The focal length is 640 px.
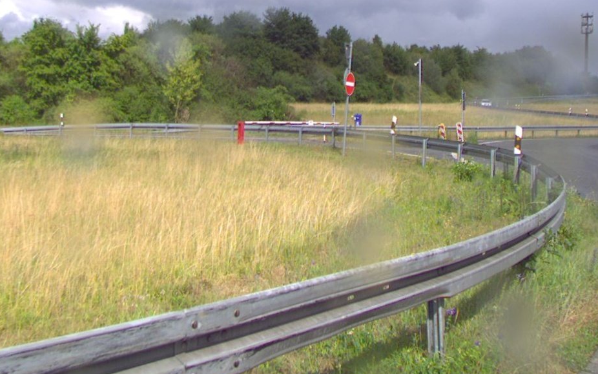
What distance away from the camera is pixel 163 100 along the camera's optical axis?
49.9m

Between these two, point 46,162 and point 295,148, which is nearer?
point 46,162

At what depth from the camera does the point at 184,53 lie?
154 feet

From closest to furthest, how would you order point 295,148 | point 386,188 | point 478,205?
point 478,205 < point 386,188 < point 295,148

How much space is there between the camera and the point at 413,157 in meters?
20.7

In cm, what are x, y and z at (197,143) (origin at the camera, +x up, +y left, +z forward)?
(166, 410, 2540)

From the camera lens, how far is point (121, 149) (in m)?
25.7

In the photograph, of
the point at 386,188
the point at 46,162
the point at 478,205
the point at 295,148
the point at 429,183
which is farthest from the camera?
the point at 295,148

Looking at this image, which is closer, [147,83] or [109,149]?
[109,149]

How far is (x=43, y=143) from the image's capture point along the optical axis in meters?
28.9

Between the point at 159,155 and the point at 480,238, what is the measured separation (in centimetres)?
1723

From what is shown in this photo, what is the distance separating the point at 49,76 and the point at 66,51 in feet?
8.02

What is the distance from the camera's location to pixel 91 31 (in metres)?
50.2

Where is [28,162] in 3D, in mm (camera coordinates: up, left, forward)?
(802, 9650, 22049)

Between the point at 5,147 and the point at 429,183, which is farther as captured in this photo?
the point at 5,147

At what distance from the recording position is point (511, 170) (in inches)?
576

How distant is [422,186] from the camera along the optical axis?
14.9 m

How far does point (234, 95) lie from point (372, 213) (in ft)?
138

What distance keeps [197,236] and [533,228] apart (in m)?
4.68

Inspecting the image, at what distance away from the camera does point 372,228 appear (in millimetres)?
9430

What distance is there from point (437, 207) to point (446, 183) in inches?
120

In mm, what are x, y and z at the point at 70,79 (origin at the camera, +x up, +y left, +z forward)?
(8258, 18406, 49572)

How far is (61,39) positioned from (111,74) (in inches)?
219
